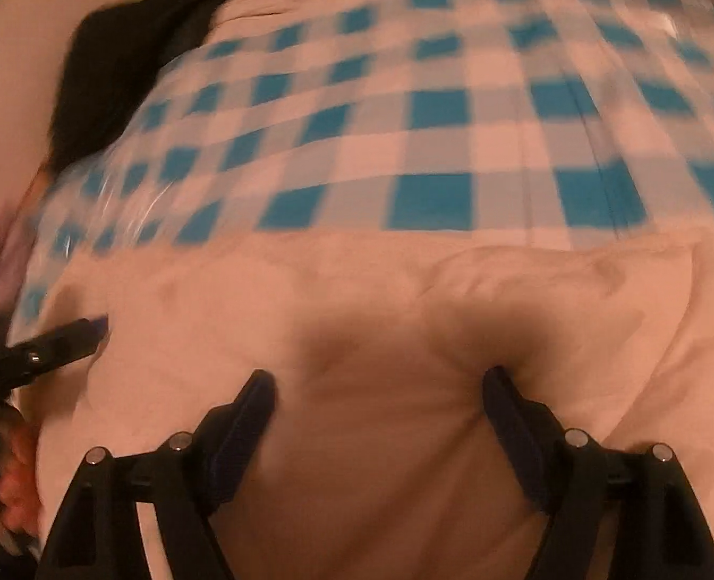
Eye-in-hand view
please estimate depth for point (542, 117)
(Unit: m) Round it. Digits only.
0.20
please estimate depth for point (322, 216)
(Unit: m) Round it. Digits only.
0.23
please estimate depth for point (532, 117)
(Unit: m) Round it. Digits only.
0.20
